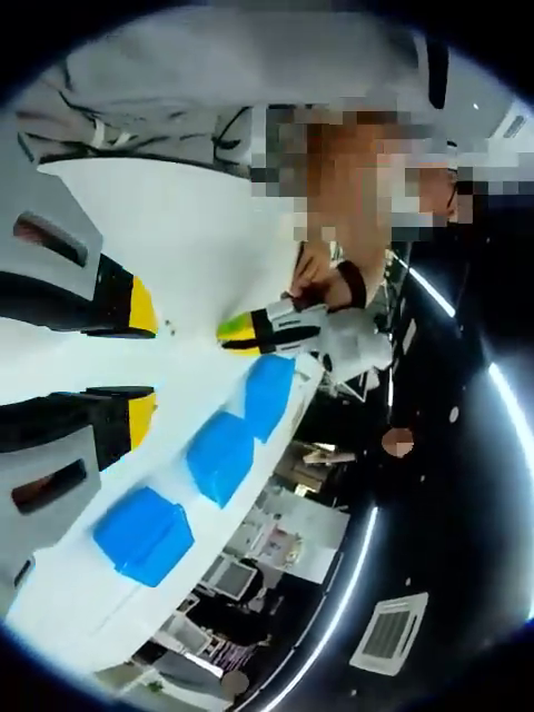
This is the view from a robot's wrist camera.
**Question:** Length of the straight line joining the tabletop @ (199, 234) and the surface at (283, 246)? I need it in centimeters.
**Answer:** 21.6

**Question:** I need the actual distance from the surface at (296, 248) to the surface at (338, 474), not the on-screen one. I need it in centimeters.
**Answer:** 467.9

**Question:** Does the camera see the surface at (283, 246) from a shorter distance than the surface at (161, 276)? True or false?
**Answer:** False.

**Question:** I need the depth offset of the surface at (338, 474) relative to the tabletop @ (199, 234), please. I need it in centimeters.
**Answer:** 395.1

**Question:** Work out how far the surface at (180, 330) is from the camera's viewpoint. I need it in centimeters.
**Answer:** 22.5

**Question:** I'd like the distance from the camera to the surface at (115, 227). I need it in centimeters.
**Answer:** 11.7

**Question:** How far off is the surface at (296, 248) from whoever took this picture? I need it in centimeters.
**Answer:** 43.5

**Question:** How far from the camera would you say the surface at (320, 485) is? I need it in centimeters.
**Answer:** 411.0

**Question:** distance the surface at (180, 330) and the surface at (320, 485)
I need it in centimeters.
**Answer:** 476.2

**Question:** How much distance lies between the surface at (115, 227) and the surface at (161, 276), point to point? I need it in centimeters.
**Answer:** 6.5

